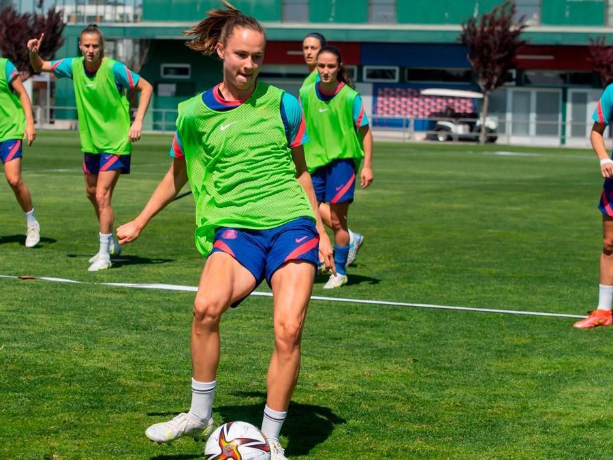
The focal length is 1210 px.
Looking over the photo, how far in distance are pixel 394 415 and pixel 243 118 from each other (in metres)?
1.73

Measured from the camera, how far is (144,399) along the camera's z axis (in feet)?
20.5

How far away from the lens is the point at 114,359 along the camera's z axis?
722 cm

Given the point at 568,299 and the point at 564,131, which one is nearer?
the point at 568,299

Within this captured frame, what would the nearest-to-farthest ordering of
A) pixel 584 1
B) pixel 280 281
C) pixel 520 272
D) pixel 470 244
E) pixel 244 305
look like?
pixel 280 281 < pixel 244 305 < pixel 520 272 < pixel 470 244 < pixel 584 1

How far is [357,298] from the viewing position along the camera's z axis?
10223 millimetres

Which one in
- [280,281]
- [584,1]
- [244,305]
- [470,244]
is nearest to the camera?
[280,281]

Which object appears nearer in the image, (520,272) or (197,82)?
(520,272)

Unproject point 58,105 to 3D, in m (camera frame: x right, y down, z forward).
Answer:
(-13.52, -6.79, 65.82)

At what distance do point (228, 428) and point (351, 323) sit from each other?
3.85 meters

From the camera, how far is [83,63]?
463 inches

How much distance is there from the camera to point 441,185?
82.1ft

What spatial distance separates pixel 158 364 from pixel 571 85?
2159 inches

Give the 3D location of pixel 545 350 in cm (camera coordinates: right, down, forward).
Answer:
(161, 81, 807)

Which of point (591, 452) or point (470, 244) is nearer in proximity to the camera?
point (591, 452)

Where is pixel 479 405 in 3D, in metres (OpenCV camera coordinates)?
(0.92, 0.94, 6.42)

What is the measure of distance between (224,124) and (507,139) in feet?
173

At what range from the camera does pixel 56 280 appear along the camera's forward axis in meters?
10.5

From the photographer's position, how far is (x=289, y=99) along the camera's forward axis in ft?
18.8

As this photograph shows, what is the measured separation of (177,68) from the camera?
65.4 m

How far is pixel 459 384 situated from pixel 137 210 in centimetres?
1175

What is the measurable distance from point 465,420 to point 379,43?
56.0 meters

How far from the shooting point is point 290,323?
17.0 ft
